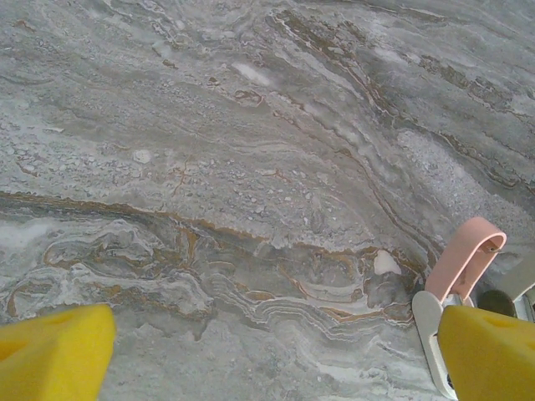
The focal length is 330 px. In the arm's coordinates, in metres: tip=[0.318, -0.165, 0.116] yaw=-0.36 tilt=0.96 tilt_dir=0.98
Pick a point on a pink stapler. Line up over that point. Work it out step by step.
Pink stapler: at (476, 242)
Where the gripper would land: (220, 345)
Error right in the picture: about 0.125 m
Error up in the picture: about 0.049 m
Picture right, in the arm's axes = (cos(yaw), sin(yaw)) = (cos(-0.36), sin(-0.36)) = (0.936, -0.352)
Picture up, in the arm's axes = (-sin(yaw), cos(yaw)) = (0.352, 0.936)
Move = error right * picture right + error up * picture up = 0.125 * (0.936, -0.352) + 0.049 * (0.352, 0.936) = (0.134, 0.002) m
New position = tip + move = (0.318, -0.165) + (0.134, 0.002) = (0.452, -0.163) m
Distance to move = sqrt(0.134^2 + 0.002^2) = 0.134 m
Lined up before the move (within 0.02 m)? 0.134 >= 0.02, so no
